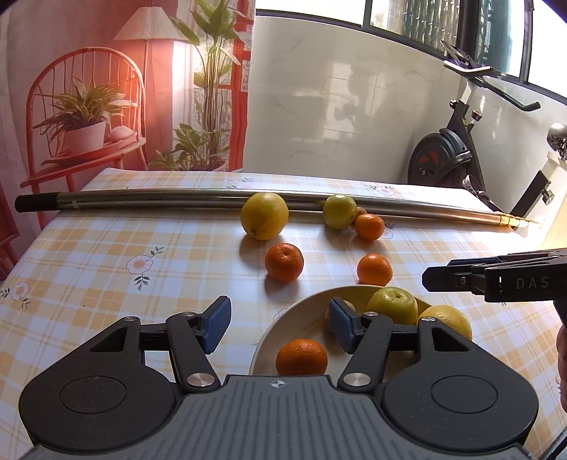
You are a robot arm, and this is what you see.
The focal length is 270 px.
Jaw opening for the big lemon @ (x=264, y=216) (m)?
0.053 m
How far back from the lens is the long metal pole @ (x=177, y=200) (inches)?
13.9 in
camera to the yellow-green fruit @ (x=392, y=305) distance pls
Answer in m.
0.193 m
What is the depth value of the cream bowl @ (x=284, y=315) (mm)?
199 mm
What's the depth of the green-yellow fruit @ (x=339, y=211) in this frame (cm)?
33.5 cm
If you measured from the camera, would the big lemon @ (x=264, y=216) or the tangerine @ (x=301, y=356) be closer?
the tangerine
